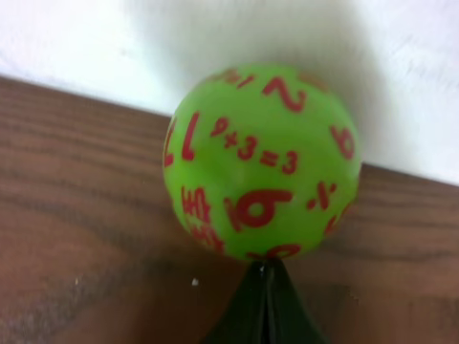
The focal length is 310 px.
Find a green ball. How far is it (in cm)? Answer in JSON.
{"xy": [261, 170], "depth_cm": 7.9}
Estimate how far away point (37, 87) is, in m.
0.141
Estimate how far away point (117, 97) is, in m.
0.148
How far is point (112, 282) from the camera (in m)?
0.116
